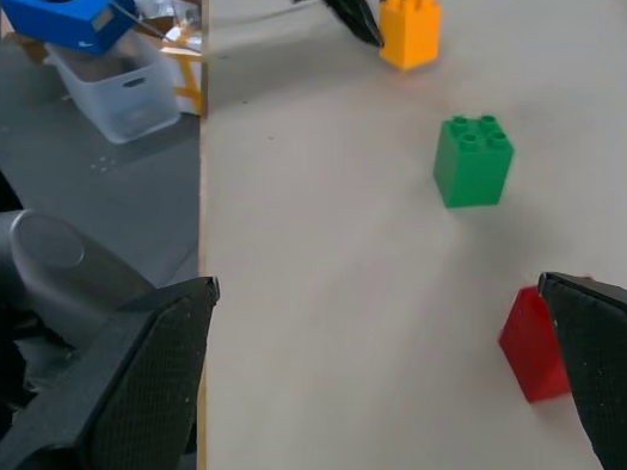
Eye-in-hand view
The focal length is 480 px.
Q: If the orange-yellow cube near (410, 17) drifted to the right in the image, would it gain clearance from the red cube near (548, 383)?
A: no
Q: Which side edge of the image is the red cube near (548, 383) not nearer to than the orange-yellow cube near (410, 17), right or left?
A: left
Q: A robot reported the red cube near (548, 383) as the less distant object compared with the orange-yellow cube near (410, 17). Was that report accurate?
A: yes
Q: Considering only the orange-yellow cube near (410, 17) and the red cube near (548, 383), is the orange-yellow cube near (410, 17) in the foreground or the background?
A: the background
